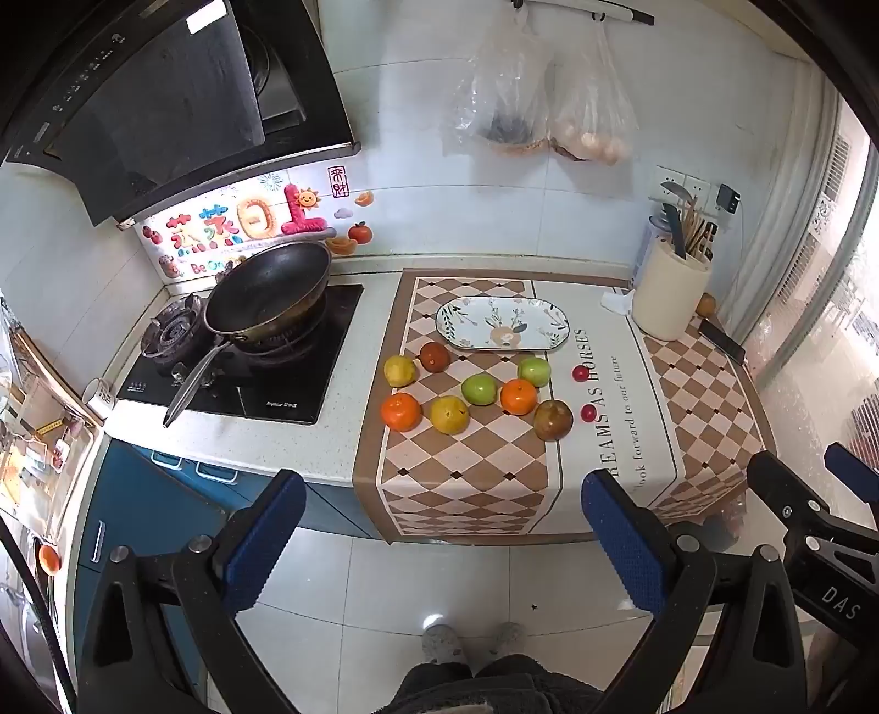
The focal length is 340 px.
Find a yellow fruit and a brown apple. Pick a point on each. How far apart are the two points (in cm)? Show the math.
Yellow fruit: pixel (449, 414), depth: about 52.4 cm
Brown apple: pixel (552, 419), depth: about 50.7 cm
Difference in the image plane: about 16.3 cm
Depth difference = 52.4 - 50.7 = 1.7 cm
Distance = sqrt(difference in the image plane^2 + depth difference^2) = sqrt(16.3^2 + 1.7^2) = 16.4 cm
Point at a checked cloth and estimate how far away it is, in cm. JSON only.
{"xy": [467, 466], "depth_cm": 51.9}
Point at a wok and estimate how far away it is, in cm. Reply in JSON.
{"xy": [269, 294], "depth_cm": 72.3}
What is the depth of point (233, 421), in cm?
58.7
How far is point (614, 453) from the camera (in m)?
0.51
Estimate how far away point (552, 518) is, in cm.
58.8
